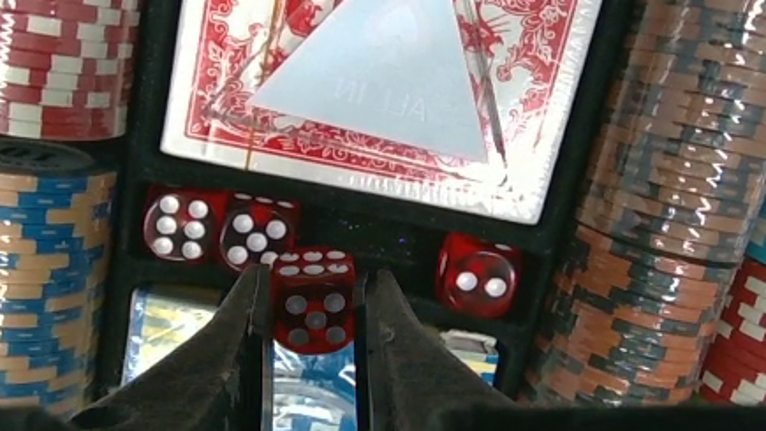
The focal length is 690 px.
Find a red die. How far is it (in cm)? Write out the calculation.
Pixel: (312, 280)
Edges: (314, 248), (314, 354)
Apparent span = 354 − 248 = 106 px
Real span ≈ 2.3 cm
Depth = focal length × real span ÷ apparent span = 690 × 2.3 ÷ 106 = 15.0 cm
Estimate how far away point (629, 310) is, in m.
0.15
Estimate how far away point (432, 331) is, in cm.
17.5
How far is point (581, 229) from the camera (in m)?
0.16
